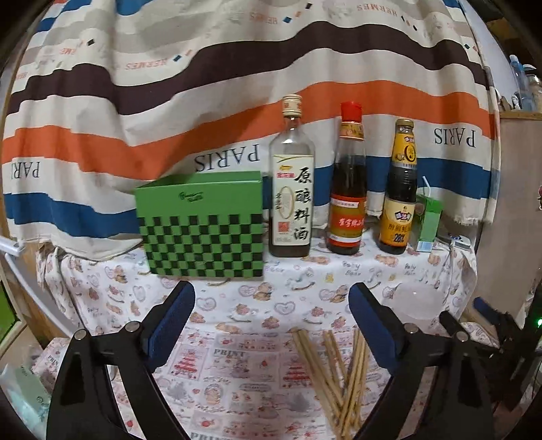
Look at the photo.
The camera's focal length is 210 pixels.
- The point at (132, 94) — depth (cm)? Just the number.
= 25.6
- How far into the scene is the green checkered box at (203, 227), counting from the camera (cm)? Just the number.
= 25.5
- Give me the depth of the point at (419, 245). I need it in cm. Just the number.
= 33.6
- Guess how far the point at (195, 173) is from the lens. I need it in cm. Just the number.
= 36.5
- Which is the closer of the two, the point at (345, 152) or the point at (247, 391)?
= point at (247, 391)
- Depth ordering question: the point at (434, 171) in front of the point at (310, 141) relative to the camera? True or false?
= false
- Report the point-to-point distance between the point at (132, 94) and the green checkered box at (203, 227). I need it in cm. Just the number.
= 28.7
